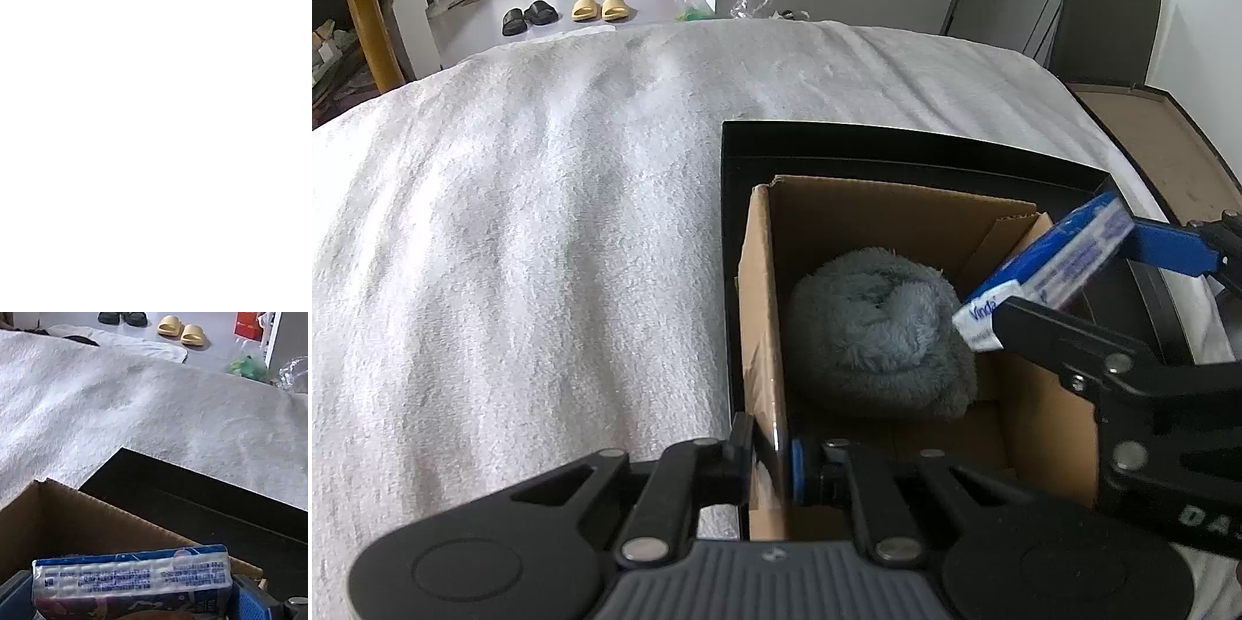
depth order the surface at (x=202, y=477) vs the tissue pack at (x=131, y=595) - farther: surface at (x=202, y=477)
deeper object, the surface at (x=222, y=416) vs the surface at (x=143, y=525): surface at (x=222, y=416)
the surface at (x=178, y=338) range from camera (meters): 1.898
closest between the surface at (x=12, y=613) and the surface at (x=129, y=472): surface at (x=12, y=613)
